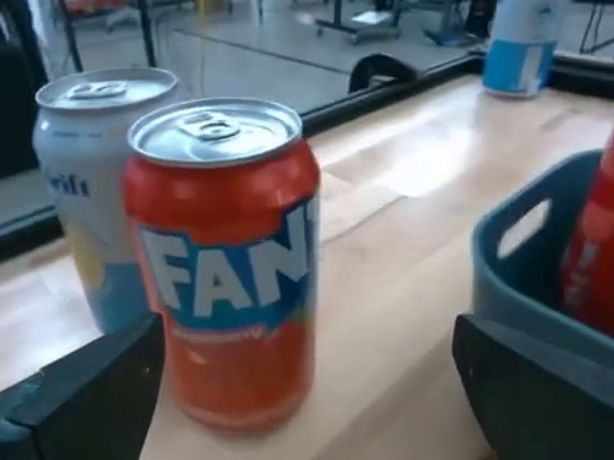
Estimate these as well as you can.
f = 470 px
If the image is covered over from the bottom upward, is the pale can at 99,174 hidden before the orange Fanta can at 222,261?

no

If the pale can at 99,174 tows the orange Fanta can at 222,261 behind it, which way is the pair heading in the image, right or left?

left

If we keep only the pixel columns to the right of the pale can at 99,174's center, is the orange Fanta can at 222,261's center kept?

yes

